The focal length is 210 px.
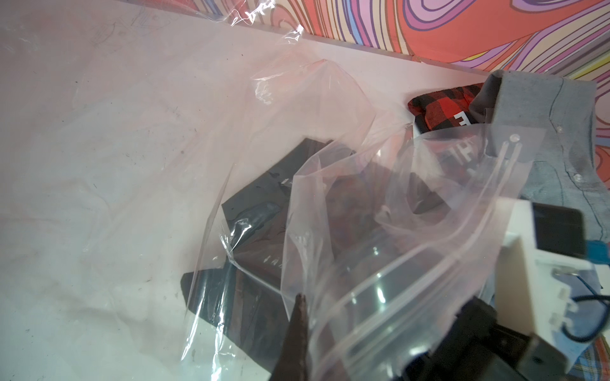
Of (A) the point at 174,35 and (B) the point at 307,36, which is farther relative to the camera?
(B) the point at 307,36

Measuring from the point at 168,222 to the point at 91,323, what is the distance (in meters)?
0.114

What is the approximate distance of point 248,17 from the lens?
0.394 metres

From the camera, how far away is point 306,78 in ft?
1.256

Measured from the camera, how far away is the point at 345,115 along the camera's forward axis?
1.245 feet

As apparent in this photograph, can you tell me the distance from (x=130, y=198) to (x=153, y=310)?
0.419ft

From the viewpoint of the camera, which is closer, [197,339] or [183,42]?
[197,339]

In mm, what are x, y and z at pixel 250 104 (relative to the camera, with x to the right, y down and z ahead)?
(-88, -125, 340)

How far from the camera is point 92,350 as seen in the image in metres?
0.216

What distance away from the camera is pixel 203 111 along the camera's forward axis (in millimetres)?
318

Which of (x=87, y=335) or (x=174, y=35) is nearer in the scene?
(x=87, y=335)

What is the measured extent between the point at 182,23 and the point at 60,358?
441 mm

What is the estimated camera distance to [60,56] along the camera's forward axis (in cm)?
29.1

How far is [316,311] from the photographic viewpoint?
82mm

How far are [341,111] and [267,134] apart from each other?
141 millimetres

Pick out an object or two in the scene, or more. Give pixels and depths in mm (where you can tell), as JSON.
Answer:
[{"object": "red-and-black check cloth", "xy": [439, 108], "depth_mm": 397}, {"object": "vacuum bag", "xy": [308, 219]}, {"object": "ribbed zip strip", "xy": [412, 284]}]

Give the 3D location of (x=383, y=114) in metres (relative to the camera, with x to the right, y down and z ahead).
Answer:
(0.149, -0.130, 0.404)

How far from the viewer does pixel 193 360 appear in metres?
0.232
